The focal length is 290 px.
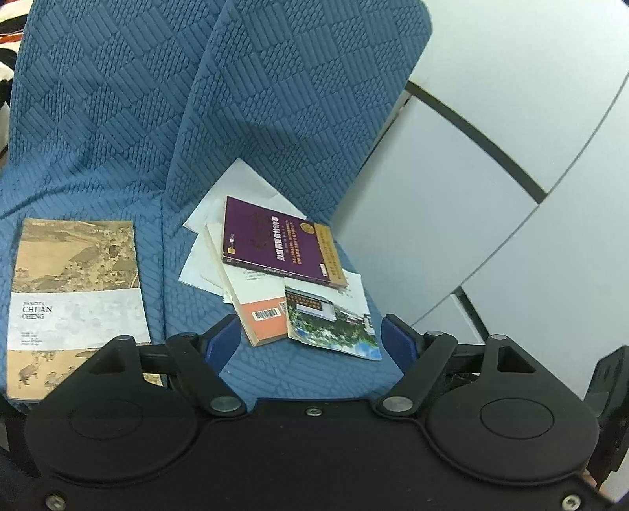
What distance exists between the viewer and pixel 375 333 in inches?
18.60

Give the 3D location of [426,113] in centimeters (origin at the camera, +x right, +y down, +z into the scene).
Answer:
(25.2, -29.4, 53.8)

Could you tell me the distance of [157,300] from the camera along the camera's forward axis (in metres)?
0.355

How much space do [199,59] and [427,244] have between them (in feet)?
1.763

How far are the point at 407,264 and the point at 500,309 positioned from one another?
8.82 inches

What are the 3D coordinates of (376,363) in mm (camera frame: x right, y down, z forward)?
(104, 170, 416)

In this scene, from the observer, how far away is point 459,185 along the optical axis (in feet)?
1.637

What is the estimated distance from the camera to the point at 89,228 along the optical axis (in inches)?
14.18

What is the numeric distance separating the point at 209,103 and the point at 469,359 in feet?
1.491

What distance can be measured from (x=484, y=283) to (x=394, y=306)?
214 millimetres

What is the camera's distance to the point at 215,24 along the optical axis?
1.090 ft

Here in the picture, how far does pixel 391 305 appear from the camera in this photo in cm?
62.7

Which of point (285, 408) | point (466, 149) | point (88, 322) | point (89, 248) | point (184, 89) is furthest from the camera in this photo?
point (466, 149)

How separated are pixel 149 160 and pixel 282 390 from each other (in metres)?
0.434

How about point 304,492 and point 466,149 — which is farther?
point 466,149

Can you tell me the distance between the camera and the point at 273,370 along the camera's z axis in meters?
0.348

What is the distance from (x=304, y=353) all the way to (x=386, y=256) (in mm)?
340

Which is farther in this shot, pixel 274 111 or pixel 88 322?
pixel 274 111

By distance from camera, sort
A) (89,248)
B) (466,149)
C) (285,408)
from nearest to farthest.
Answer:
(285,408) → (89,248) → (466,149)

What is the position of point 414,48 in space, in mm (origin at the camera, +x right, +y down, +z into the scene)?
(200, -381, 426)

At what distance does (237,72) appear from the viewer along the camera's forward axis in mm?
375

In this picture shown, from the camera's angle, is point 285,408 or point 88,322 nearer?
point 285,408

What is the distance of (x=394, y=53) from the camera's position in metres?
0.431
